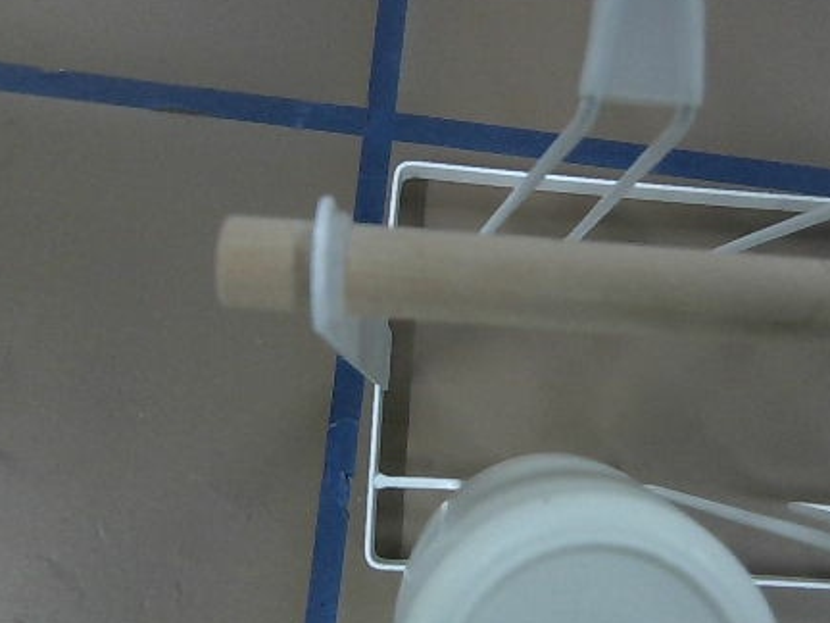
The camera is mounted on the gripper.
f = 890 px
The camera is 29.8 cm above the table.
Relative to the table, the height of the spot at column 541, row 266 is 17.2 cm.
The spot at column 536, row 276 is 17.2 cm above the table.
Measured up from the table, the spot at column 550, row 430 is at 0.0 cm.
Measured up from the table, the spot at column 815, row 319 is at 17.1 cm.
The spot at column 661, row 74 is 15.7 cm above the table.
